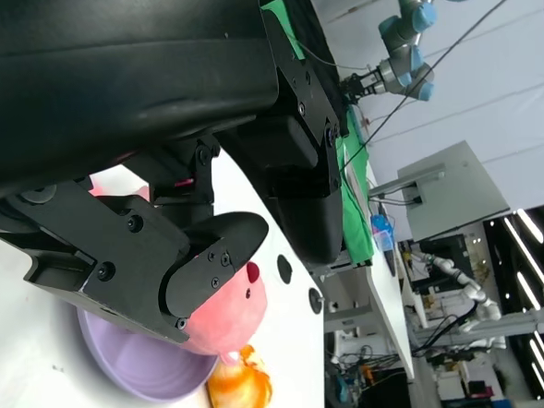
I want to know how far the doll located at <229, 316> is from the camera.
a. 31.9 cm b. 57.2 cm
a. 31.9 cm

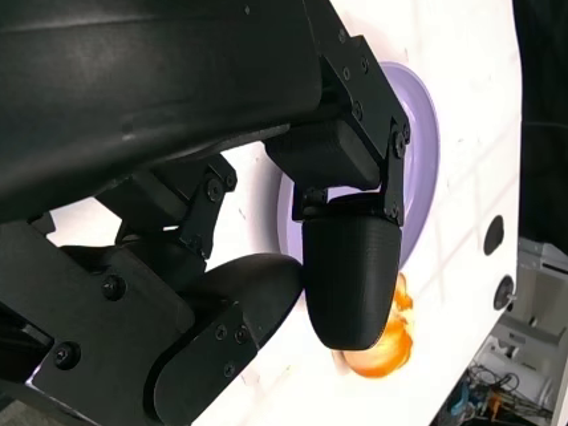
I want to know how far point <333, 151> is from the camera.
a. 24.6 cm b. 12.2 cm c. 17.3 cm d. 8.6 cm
b. 12.2 cm

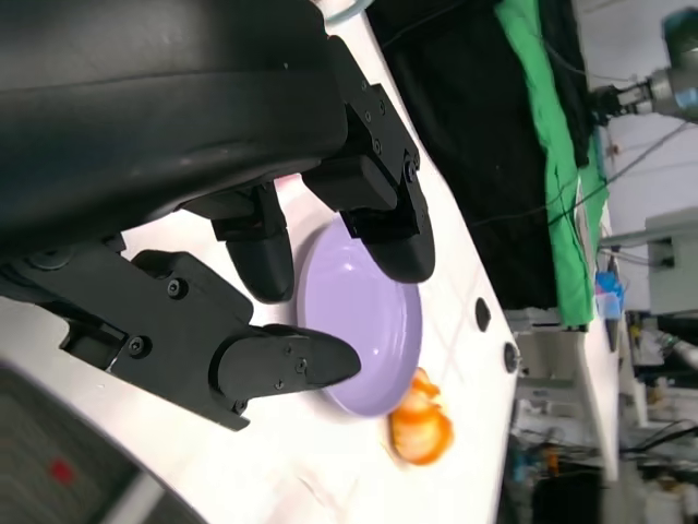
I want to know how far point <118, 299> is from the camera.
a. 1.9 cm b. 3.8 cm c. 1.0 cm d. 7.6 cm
d. 7.6 cm

